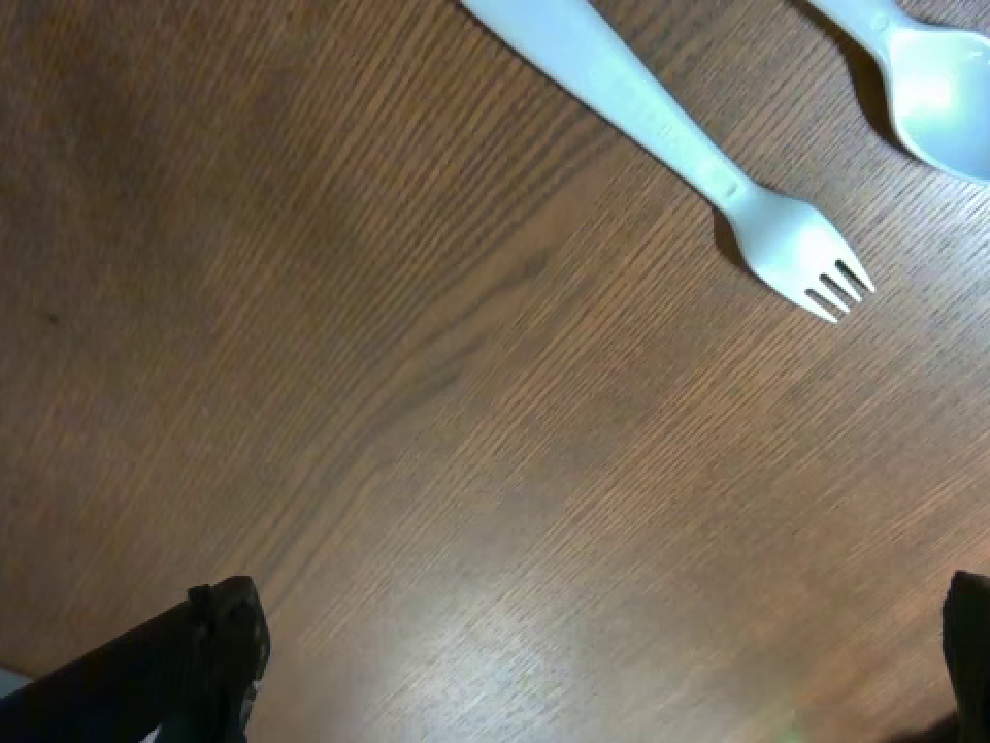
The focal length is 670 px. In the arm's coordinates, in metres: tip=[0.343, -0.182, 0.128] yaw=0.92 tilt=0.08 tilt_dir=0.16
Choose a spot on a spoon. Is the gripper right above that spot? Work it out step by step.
Spoon: pixel (968, 114)
Spot straight below the gripper: (566, 281)
Error right in the picture ≈ 0.114 m
Error up in the picture ≈ 0.052 m
Picture right, in the arm's axes = (cos(yaw), sin(yaw)) = (cos(0.92), sin(0.92)) = (0.606, 0.796)
Picture up, in the arm's axes = (-sin(yaw), cos(yaw)) = (-0.796, 0.606)
Move = error right × picture right + error up × picture up = 0.114 × (0.606, 0.796) + 0.052 × (-0.796, 0.606) = (0.028, 0.122) m
New position = tip + move = (0.343, -0.182) + (0.028, 0.122) = (0.371, -0.060) m
Length of the move = √(0.028² + 0.122²) = 0.125 m
Lined up (within 0.02 m)? 0.125 ≥ 0.02, so no
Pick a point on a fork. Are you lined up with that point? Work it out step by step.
Fork: pixel (559, 34)
Spot straight below the gripper: (566, 281)
Error right in the picture ≈ 0.000 m
Error up in the picture ≈ 0.071 m
Picture right, in the arm's axes = (cos(yaw), sin(yaw)) = (cos(0.92), sin(0.92)) = (0.606, 0.796)
Picture up, in the arm's axes = (-sin(yaw), cos(yaw)) = (-0.796, 0.606)
Move = error right × picture right + error up × picture up = 0.000 × (0.606, 0.796) + 0.071 × (-0.796, 0.606) = (-0.057, 0.043) m
New position = tip + move = (0.343, -0.182) + (-0.057, 0.043) = (0.286, -0.139) m
Length of the move = √((-0.057)² + 0.043²) = 0.071 m
Lined up (within 0.02 m)? 0.071 ≥ 0.02, so no
